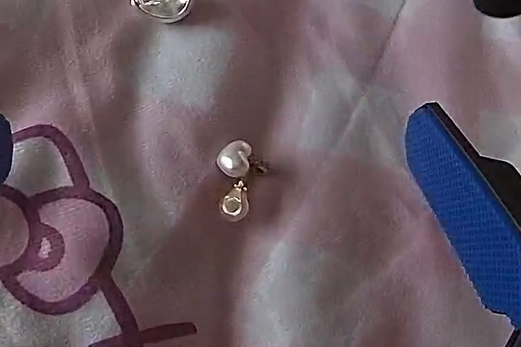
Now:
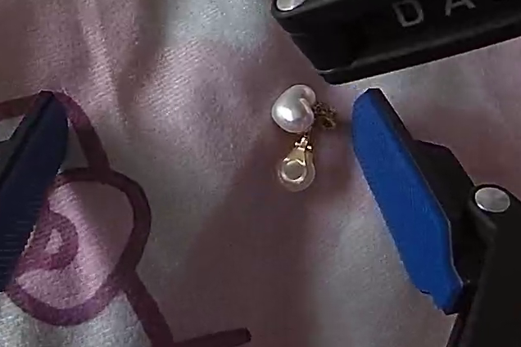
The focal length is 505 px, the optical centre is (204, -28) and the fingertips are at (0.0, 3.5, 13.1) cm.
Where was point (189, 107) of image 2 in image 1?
[153, 150]
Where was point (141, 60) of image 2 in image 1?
[116, 110]
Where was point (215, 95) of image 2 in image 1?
[174, 143]
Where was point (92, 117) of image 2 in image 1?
[78, 150]
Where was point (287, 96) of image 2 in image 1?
[228, 149]
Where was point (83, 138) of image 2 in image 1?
[70, 165]
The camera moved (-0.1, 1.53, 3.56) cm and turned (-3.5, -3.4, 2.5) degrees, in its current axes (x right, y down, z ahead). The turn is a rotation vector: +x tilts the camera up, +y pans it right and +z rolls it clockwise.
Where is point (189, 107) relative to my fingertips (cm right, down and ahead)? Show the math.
Same point in image 1: (153, 150)
Lens distortion: too large to triangulate
Depth by eye ≈ 12.4 cm
Right of the camera = (x - centre x) * depth / focal length = (189 - 204) * 12.4 / 505 = -0.4 cm
Down from the camera = (y - centre y) * depth / focal length = (107 - (-28)) * 12.4 / 505 = 3.3 cm
From the fingertips = (right, down, depth) - fingertips = (-0.4, 3.3, 12.4) - (0.0, 3.5, 13.1) = (-0.4, -0.2, -0.7) cm
Between the fingers? yes
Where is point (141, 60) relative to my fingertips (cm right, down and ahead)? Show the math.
Same point in image 1: (116, 110)
Lens distortion: too large to triangulate
Depth by eye ≈ 13.2 cm
Right of the camera = (x - centre x) * depth / focal length = (141 - 204) * 13.2 / 505 = -1.6 cm
Down from the camera = (y - centre y) * depth / focal length = (60 - (-28)) * 13.2 / 505 = 2.3 cm
From the fingertips = (right, down, depth) - fingertips = (-1.6, 2.3, 13.2) - (0.0, 3.5, 13.1) = (-1.6, -1.2, 0.1) cm
Between the fingers? maybe
